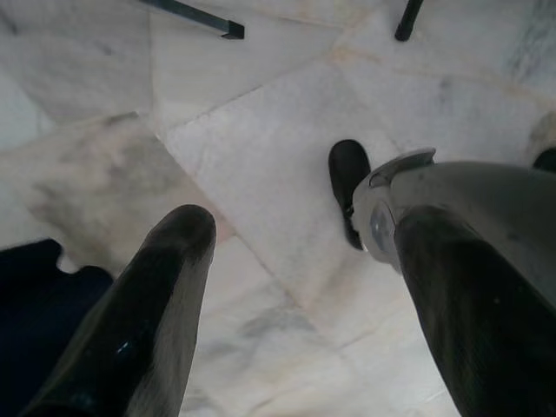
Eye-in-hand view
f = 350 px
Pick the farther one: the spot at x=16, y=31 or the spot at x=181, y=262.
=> The spot at x=16, y=31 is further.
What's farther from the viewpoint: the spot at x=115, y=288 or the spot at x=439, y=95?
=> Farther: the spot at x=439, y=95
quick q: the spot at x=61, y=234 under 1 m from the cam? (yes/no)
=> yes
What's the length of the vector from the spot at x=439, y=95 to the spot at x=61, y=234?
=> They're about 0.711 m apart.
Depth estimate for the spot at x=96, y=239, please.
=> Somewhere near 0.641 m.
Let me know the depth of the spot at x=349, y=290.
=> It's roughly 0.631 m from the lens.
